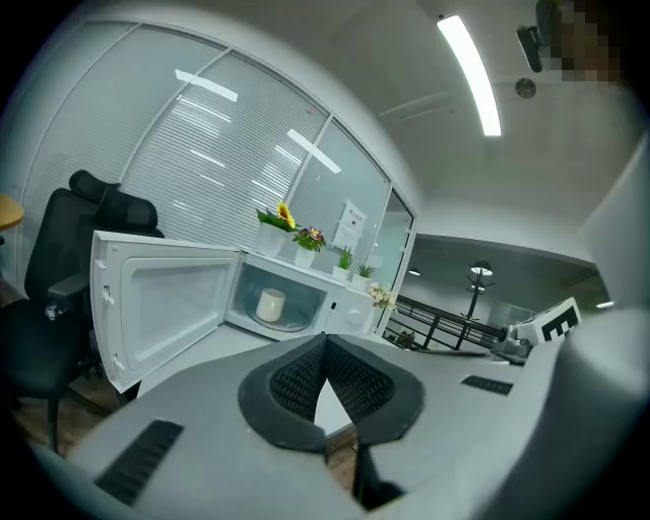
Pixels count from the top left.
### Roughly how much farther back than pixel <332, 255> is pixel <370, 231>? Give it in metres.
0.25 m.

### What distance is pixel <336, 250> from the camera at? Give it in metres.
Roughly 1.42 m from the viewpoint.

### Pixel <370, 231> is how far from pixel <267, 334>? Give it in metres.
Looks like 1.50 m.

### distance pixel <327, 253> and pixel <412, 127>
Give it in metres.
Just about 2.24 m.

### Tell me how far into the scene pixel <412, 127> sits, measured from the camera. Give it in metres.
Roughly 1.62 m from the viewpoint.

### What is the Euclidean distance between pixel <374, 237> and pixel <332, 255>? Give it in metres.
The distance is about 0.62 m.

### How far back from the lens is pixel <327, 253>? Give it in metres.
1.37 m.

